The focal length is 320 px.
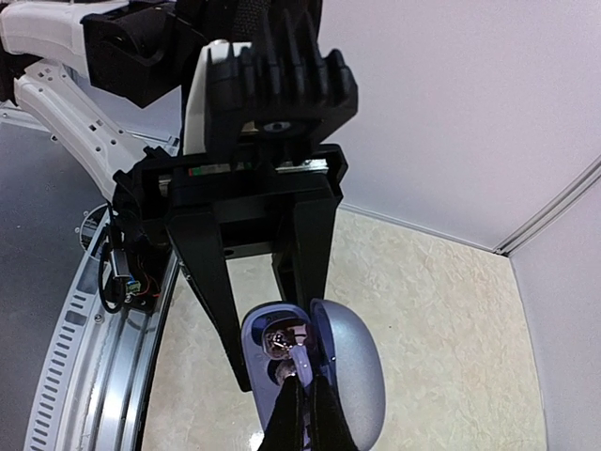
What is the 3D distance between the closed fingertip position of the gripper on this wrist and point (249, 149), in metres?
0.079

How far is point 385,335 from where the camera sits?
448mm

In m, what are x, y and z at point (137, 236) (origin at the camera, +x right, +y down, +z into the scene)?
(-0.175, 0.013, 0.311)

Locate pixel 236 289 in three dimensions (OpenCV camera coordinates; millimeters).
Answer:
(-88, 88, 417)

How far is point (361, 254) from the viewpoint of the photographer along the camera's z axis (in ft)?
1.719

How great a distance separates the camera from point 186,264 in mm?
119

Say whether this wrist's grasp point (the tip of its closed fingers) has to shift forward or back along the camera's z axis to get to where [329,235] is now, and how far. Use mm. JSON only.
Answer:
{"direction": "forward", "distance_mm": 43}

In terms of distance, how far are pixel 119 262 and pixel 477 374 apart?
1.851 feet

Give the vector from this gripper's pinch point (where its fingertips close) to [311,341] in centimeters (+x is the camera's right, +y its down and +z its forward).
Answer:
(0.2, -1.5, 0.6)

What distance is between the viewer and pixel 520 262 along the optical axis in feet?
2.179

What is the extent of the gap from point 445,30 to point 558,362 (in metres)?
0.656

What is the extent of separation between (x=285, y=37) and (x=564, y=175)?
28.77 inches

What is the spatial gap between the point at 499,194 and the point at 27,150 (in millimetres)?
919

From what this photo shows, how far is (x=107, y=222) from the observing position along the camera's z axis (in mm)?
399

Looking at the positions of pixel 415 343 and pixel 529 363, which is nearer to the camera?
pixel 415 343

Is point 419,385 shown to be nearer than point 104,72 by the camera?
No

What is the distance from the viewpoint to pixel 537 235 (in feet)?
2.066

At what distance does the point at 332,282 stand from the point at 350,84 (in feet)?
1.399

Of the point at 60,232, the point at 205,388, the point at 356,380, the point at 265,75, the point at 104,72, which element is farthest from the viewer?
the point at 60,232

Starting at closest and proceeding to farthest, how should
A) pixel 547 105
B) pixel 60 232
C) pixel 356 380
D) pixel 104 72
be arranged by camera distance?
pixel 356 380, pixel 104 72, pixel 60 232, pixel 547 105

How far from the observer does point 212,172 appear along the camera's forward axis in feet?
0.434

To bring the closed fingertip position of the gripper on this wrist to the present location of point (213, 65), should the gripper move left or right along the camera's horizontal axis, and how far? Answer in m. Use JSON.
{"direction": "left", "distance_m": 0.020}

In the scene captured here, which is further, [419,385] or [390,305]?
[390,305]

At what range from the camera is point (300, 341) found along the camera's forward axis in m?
0.098

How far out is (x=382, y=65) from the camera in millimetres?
413

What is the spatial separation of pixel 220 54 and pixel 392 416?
457 mm

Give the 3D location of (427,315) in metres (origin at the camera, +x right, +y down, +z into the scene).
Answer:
(0.211, 0.153, 0.496)
